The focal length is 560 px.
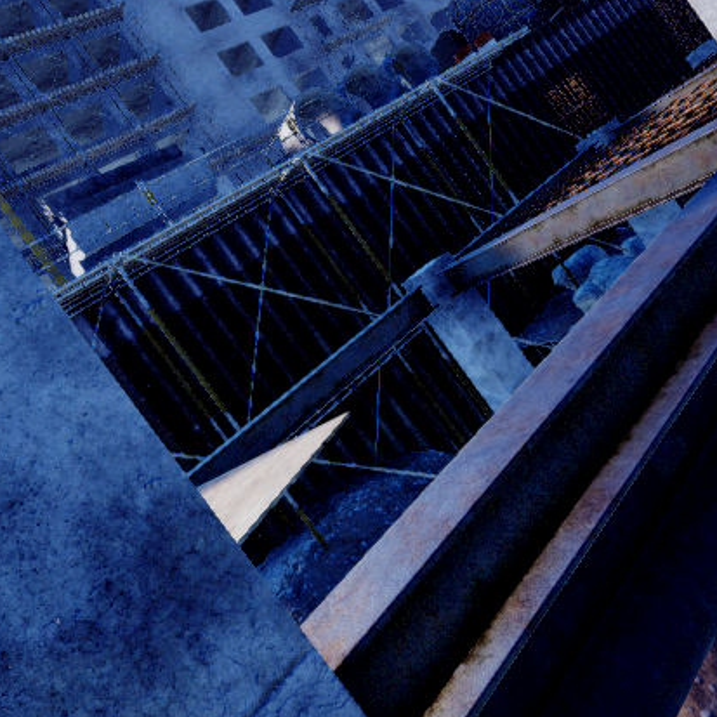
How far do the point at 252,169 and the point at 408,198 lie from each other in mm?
27145

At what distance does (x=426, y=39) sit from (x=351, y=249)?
43.9 meters

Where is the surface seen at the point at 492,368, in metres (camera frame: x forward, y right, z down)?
(7.89, 1.86, 0.09)

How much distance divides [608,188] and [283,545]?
823 cm

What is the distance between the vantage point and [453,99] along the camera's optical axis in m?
14.4

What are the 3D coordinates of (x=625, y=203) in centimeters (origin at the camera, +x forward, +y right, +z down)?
(522, 254, -149)

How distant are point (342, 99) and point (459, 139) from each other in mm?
3295

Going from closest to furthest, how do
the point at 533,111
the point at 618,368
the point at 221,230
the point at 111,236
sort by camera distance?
the point at 618,368 → the point at 221,230 → the point at 111,236 → the point at 533,111

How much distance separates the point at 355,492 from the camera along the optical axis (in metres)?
10.9

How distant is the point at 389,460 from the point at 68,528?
10933 mm

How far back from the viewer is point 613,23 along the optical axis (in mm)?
17813

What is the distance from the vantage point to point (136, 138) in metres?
33.7

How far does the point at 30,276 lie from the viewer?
1.18m

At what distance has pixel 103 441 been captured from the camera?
121 cm

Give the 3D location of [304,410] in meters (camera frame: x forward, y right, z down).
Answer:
(6.95, -0.67, 0.60)

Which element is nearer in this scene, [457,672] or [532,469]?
[457,672]

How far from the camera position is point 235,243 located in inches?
447

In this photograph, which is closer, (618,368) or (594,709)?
(618,368)

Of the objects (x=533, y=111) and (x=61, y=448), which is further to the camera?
(x=533, y=111)

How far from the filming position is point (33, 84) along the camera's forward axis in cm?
3198

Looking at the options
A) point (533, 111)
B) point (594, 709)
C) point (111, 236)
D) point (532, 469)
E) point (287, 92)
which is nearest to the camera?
point (532, 469)

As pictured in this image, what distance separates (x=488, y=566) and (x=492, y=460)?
1.07 ft

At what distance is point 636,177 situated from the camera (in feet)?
16.3
